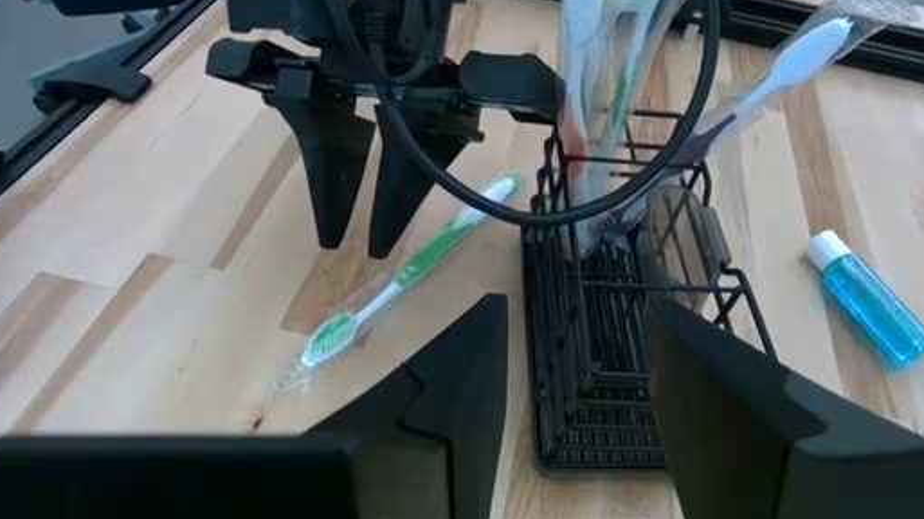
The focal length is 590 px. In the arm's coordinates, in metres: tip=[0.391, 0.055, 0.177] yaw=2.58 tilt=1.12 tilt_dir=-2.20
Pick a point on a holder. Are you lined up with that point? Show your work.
Holder: pixel (611, 325)
Going straight down, the gripper lands: below the picture
Gap right in the picture ≈ 0.063 m
Gap up in the picture ≈ 0.118 m
Picture right, in the arm's axes = (cos(yaw), sin(yaw)) = (cos(2.58), sin(2.58)) = (-0.846, 0.533)
Picture up, in the arm's axes = (-sin(yaw), cos(yaw)) = (-0.533, -0.846)
Move = gap right × picture right + gap up × picture up = 0.063 × (-0.846, 0.533) + 0.118 × (-0.533, -0.846) = (-0.116, -0.066) m
New position = tip + move = (0.391, 0.055) + (-0.116, -0.066) = (0.275, -0.011) m
Length of the move = √((-0.116)² + (-0.066)²) = 0.133 m
Lined up (within 0.02 m)? 0.133 ≥ 0.02, so no
